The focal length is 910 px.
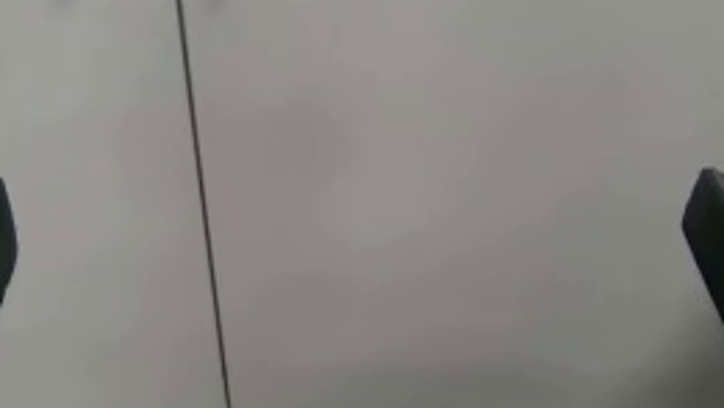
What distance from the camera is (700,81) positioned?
1.790 feet

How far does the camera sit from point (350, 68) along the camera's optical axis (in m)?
0.51

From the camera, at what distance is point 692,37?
0.53 meters

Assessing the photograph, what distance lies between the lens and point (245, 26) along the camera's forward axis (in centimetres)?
48.3

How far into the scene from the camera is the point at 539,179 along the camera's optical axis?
1.891 feet

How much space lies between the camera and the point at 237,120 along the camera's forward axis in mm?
520

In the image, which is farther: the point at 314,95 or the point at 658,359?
the point at 658,359

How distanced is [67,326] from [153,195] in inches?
5.18

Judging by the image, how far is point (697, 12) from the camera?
0.52 metres

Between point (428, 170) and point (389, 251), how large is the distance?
2.71 inches

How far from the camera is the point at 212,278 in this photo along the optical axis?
0.60 m

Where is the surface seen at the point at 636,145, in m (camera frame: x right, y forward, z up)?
(0.166, 0.570, 0.035)

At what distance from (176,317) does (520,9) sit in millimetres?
305

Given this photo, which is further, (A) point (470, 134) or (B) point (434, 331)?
(B) point (434, 331)

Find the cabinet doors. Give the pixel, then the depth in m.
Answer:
[459, 68], 0.518 m

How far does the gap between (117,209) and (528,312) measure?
299 millimetres

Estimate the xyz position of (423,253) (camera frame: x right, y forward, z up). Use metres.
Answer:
(0.039, 0.607, -0.034)
